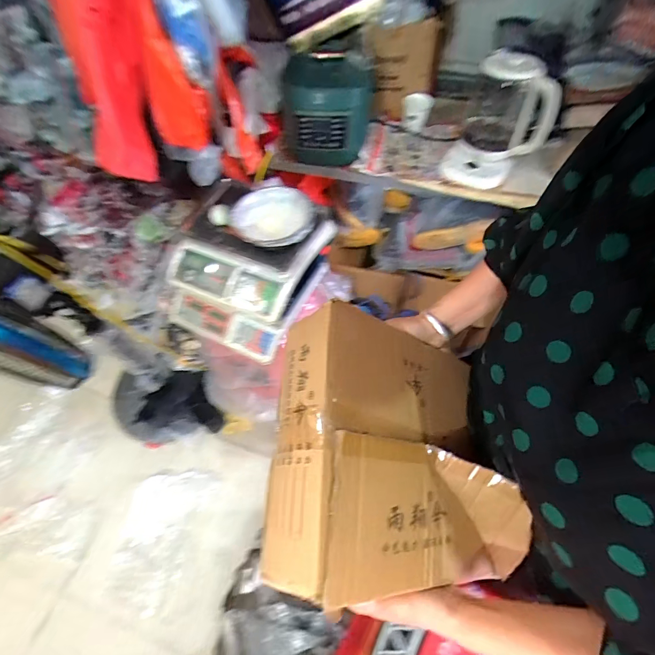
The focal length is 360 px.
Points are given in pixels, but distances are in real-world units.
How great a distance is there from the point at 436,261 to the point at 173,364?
3.249ft

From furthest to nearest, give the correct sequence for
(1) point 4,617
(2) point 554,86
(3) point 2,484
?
1. (3) point 2,484
2. (1) point 4,617
3. (2) point 554,86

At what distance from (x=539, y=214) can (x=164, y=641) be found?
1445 millimetres

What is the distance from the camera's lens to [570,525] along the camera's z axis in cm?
23.1

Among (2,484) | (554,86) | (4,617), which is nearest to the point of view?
(554,86)

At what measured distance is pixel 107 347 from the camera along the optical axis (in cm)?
106.8

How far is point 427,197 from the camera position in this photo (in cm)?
108.3

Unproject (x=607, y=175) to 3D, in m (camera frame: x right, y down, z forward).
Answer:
(0.191, -0.104, 0.243)

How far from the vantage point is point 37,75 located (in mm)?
870

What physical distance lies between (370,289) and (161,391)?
0.85m

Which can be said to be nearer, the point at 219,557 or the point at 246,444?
the point at 219,557

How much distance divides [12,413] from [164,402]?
0.58 m

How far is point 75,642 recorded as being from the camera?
1.04 meters

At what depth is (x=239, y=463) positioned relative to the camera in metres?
1.28

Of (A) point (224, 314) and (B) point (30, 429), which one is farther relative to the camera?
(B) point (30, 429)

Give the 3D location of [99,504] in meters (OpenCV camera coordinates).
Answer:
(-0.796, 0.617, 1.239)

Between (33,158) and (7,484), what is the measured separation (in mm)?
1337

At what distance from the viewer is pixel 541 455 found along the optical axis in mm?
257

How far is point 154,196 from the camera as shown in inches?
49.75

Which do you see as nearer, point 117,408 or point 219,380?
point 219,380

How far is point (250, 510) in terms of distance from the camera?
1.22 m

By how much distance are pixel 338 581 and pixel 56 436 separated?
1.47 metres

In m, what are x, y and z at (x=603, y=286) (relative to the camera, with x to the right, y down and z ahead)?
(0.180, -0.027, 0.232)
